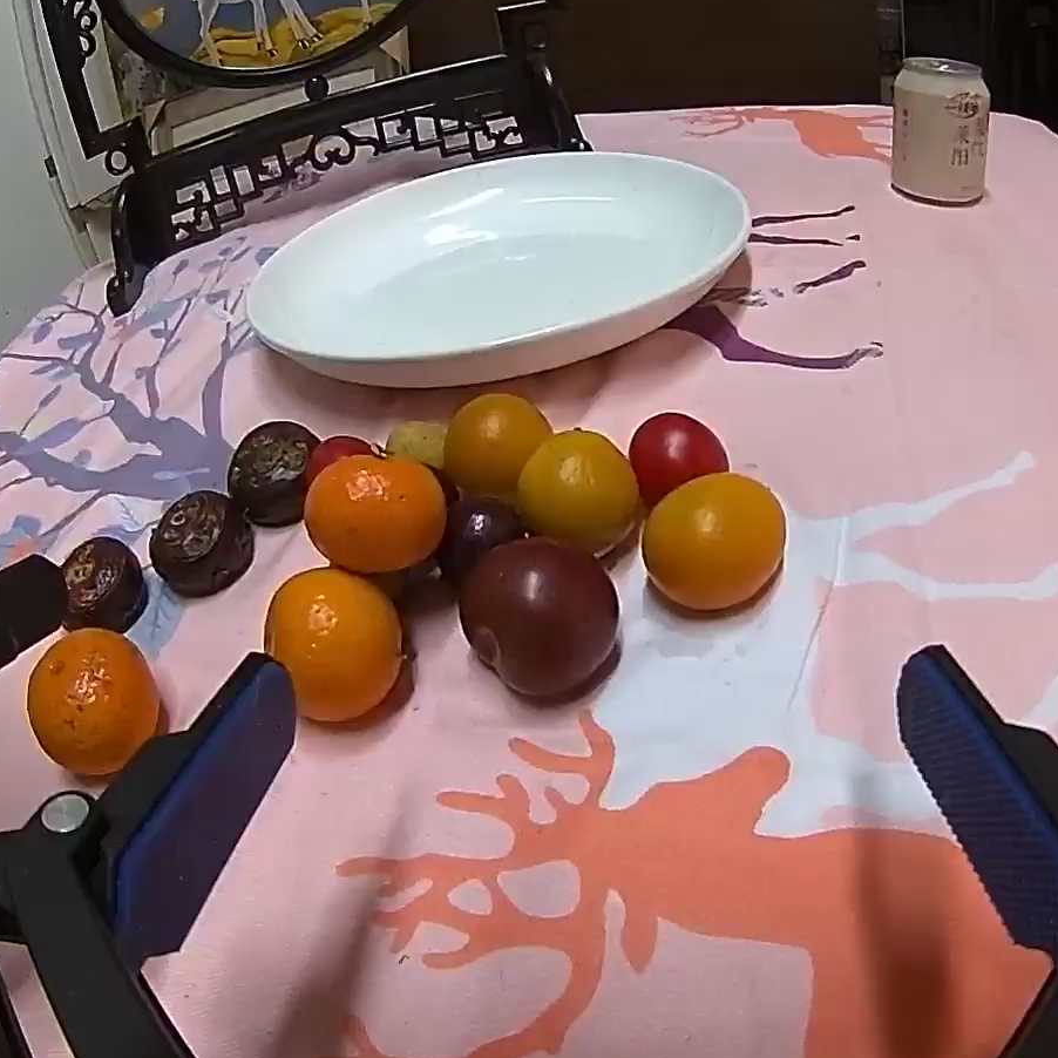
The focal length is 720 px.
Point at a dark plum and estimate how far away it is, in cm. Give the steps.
Pixel: (538, 614)
Opposite edges: (479, 660), (608, 574)
Size in pixels = √((608 - 479)² + (660 - 574)²) = 155 px
Real size ≈ 3.9 cm
Distance from the camera = focal length × real size / size in pixels = 720 × 3.9 / 155 = 18.1 cm
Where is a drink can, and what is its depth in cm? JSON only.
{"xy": [940, 133], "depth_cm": 38.1}
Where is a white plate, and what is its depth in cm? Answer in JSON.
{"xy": [492, 270], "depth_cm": 38.2}
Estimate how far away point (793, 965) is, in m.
0.12
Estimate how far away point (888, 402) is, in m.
0.26
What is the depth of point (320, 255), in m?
0.39
